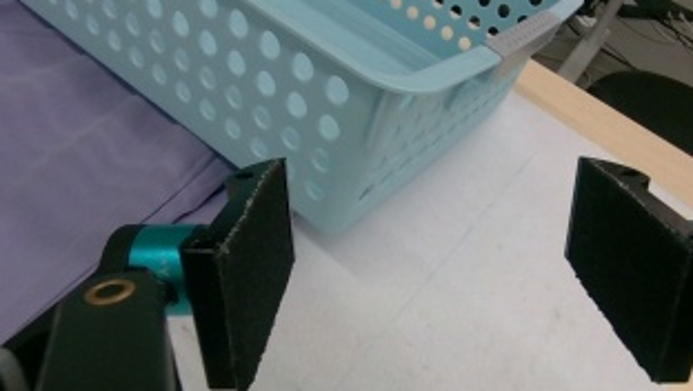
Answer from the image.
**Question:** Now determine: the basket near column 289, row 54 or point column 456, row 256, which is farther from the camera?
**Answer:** point column 456, row 256

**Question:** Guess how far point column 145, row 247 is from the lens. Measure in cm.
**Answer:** approx. 8.6 centimeters

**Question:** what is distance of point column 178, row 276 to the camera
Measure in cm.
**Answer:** approx. 8.3 centimeters

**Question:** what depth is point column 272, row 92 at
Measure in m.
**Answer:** approx. 0.190 meters

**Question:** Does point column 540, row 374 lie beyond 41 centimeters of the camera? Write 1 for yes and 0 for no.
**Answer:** 0

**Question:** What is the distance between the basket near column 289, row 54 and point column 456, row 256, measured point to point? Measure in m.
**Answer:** approx. 0.135 meters

